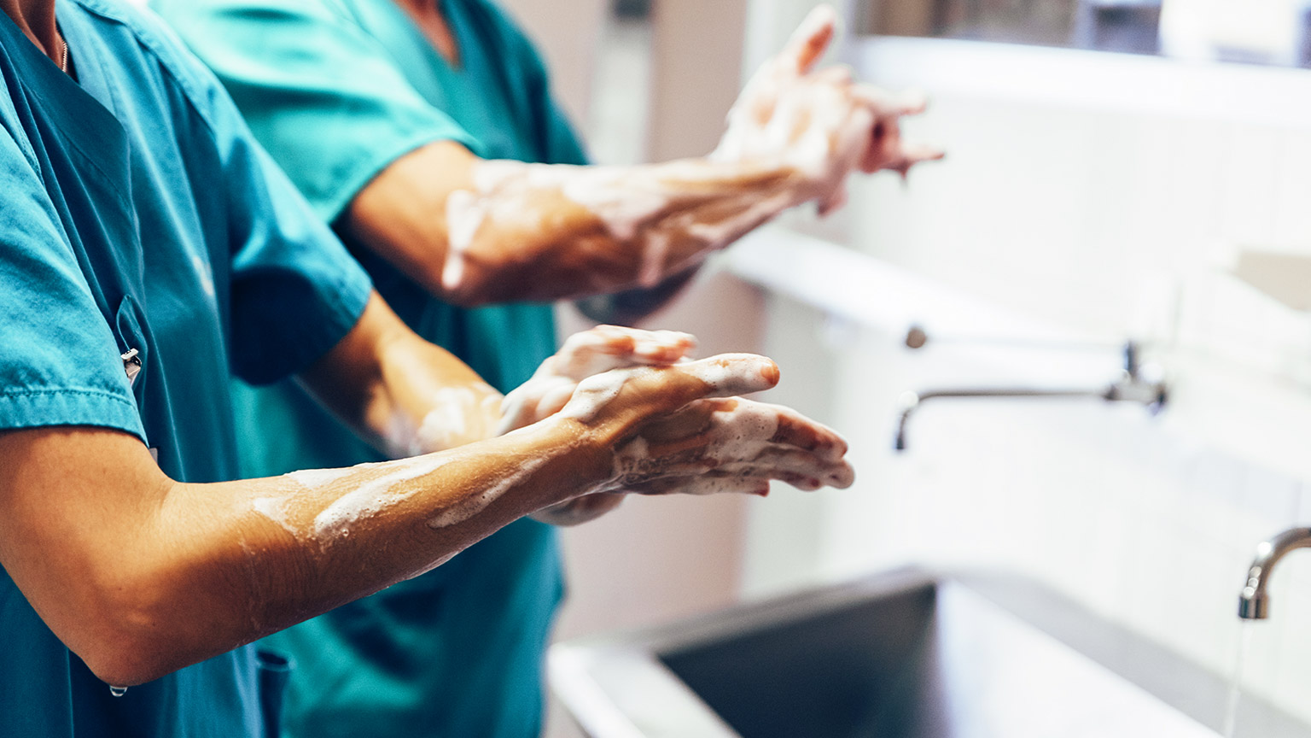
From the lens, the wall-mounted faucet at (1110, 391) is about 1.26 m away.
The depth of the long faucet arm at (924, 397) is 1.18 m.
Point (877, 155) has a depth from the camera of 1.27 m.
